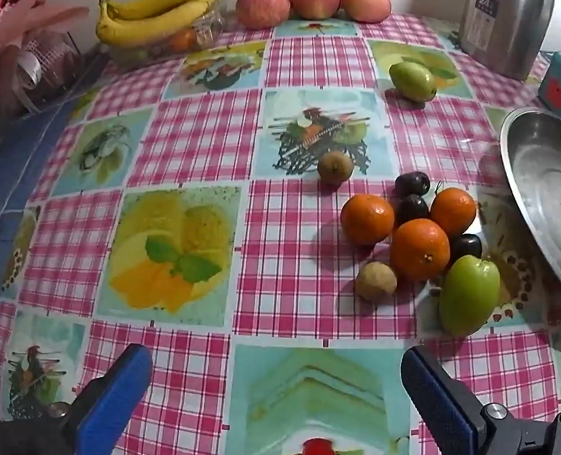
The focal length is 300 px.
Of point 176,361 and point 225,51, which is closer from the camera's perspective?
point 176,361

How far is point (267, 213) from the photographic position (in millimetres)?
230

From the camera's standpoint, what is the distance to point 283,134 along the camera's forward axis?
267 mm

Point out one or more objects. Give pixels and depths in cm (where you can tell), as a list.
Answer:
- green apple (469, 288): 14.8 cm
- bouquet (0, 26)

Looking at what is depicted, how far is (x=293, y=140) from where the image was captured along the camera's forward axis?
10.30 inches

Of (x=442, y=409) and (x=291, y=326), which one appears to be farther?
(x=291, y=326)

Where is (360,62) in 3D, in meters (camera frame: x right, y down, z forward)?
(0.093, -0.197, 0.309)

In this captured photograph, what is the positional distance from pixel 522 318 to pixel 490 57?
353 mm

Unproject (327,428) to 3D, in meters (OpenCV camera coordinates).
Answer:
(0.029, 0.119, 0.149)

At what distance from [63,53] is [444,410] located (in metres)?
0.587

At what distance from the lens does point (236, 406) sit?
162 mm

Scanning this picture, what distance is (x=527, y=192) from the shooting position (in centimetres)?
21.3

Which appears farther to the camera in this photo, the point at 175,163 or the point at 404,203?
the point at 175,163

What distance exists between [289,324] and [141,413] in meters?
0.122

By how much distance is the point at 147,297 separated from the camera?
0.677 ft

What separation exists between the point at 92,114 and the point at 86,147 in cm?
6.9

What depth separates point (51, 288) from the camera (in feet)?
0.722

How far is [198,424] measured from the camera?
0.512ft
